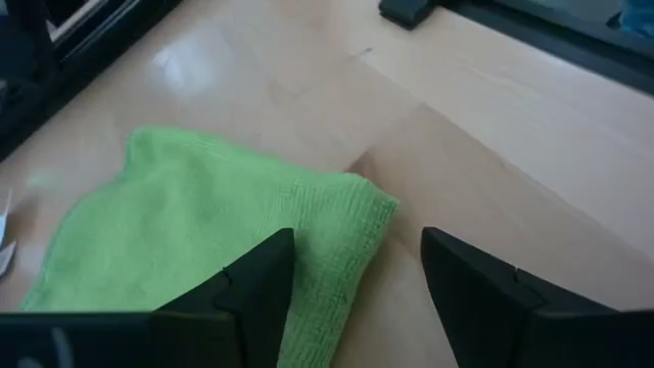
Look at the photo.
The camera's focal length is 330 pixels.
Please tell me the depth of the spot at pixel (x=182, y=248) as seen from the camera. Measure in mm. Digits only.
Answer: 144
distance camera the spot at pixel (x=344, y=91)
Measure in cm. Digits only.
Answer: 15.9
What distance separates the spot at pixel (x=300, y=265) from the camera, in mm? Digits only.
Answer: 112
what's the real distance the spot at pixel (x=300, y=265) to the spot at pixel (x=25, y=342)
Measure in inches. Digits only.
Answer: 3.2
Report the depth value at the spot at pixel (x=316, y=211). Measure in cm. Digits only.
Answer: 11.8
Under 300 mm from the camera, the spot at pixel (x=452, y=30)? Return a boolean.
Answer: True
